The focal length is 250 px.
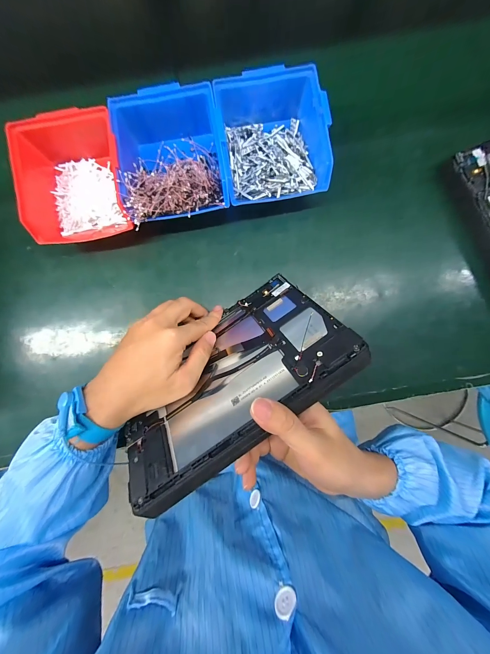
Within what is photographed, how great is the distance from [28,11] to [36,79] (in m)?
0.133

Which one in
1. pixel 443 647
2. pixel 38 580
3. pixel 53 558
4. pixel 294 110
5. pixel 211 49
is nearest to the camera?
pixel 443 647

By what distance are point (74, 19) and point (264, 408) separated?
1.093 meters

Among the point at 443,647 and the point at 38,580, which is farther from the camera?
the point at 38,580

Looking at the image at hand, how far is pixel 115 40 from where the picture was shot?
2.410ft

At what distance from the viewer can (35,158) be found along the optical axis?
0.998ft

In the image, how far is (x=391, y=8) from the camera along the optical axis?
0.647 m

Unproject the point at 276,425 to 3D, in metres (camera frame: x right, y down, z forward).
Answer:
(0.025, 0.077, 0.192)

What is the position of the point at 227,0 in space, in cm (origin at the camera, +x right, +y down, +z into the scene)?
(-5.3, -101.6, 76.7)

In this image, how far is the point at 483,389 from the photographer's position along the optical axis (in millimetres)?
604

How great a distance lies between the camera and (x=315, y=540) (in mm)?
256

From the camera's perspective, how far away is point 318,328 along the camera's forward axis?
0.239 meters

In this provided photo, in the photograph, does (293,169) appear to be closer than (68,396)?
No

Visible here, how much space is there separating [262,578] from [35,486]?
211 millimetres

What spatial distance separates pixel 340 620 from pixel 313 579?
0.093ft

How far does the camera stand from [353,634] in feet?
0.621

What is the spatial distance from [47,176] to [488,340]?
0.628 metres

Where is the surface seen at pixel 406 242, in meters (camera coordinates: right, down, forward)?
(0.222, -0.115, 0.337)

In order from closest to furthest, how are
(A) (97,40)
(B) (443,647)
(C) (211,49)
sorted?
(B) (443,647)
(A) (97,40)
(C) (211,49)

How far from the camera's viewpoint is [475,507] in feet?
0.844

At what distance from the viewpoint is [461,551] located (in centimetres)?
24.4

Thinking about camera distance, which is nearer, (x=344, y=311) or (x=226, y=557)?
(x=226, y=557)

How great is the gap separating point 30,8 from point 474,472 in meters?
1.252
